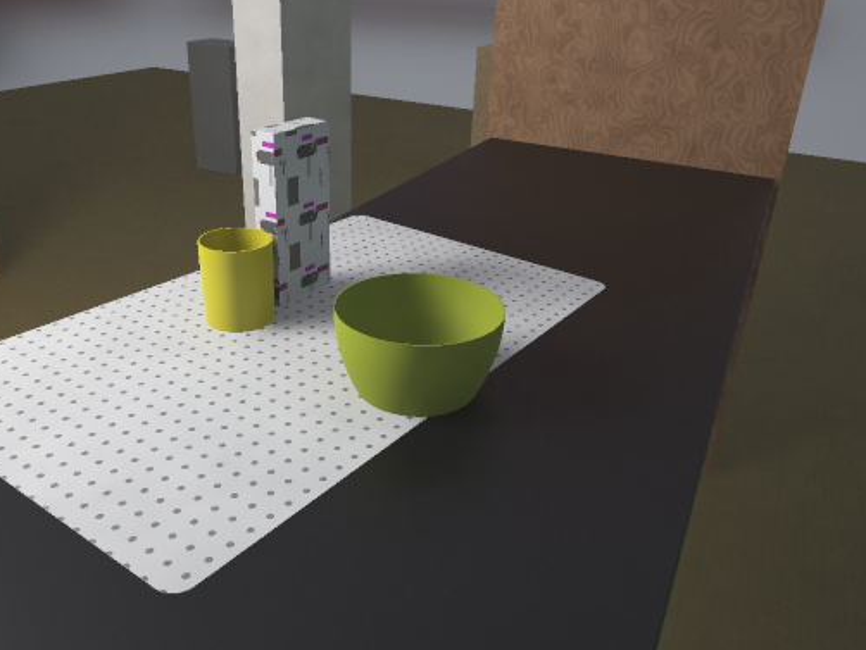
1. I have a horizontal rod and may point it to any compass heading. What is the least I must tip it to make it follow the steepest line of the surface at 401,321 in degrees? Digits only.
73
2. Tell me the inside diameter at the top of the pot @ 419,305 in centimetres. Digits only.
14.8
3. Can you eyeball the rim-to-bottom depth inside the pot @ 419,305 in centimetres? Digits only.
7.3
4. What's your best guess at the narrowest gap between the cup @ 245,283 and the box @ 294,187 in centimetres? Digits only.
0.7
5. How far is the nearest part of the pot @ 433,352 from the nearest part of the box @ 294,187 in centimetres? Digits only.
13.9
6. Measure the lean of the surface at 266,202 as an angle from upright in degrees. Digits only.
0
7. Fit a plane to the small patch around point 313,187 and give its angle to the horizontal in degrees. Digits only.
90
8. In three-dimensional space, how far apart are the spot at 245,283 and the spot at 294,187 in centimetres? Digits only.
12.0
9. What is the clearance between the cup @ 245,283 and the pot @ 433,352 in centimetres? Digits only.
11.3
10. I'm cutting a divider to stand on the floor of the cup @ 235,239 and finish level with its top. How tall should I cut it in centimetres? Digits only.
8.5
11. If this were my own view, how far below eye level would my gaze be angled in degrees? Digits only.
26
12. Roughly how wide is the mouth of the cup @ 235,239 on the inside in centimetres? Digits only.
7.0
